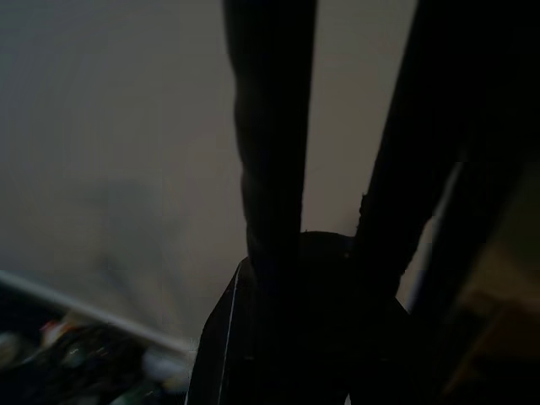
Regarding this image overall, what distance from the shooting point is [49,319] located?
2.783 ft

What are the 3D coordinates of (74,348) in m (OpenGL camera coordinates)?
(-0.428, -0.329, -0.748)

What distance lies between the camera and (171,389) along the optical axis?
2.251 ft

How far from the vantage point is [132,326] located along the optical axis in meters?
0.753

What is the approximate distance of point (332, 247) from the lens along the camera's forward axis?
0.078 meters

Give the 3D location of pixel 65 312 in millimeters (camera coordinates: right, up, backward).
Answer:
(-503, -281, -838)

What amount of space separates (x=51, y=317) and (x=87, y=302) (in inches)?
5.71

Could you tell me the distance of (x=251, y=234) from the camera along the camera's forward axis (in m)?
0.078

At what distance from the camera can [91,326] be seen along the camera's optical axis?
77.5cm

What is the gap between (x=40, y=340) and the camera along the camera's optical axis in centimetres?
80.7

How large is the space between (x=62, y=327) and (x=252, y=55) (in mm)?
919

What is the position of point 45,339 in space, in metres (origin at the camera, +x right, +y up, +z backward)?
(-0.522, -0.328, -0.791)

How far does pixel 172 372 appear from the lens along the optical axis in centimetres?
71.0

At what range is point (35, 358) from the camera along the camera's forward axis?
0.782m
